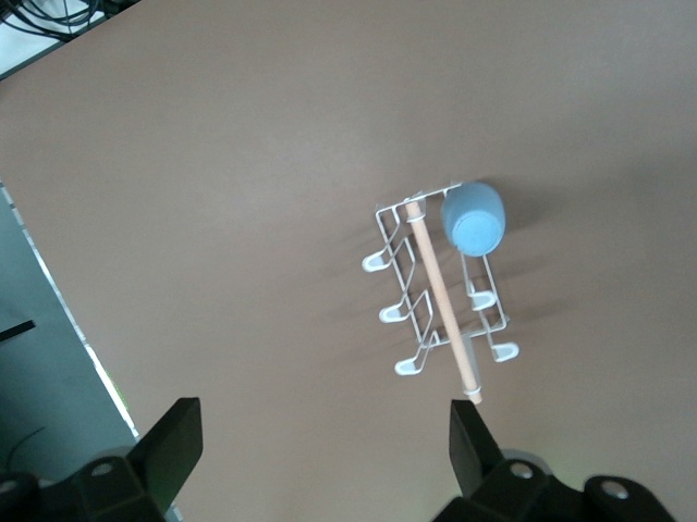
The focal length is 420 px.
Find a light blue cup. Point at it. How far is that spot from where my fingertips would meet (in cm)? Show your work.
Where the fingertips would meet: at (325, 425), depth ~ 16.4 cm
Light blue cup: at (473, 214), depth ~ 45.1 cm
Forward = object depth - fingertip depth = 45.1 - 16.4 = 28.7 cm
Right of the fingertips ~ 14.0 cm
Down from the fingertips ~ -11.7 cm
Total distance = sqrt(forward**2 + right**2 + down**2) = sqrt(28.7**2 + 14.0**2 + (-11.7)**2) = 34.0 cm
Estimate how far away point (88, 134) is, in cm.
68.3
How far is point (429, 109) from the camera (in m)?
0.580
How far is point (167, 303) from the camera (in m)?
0.742
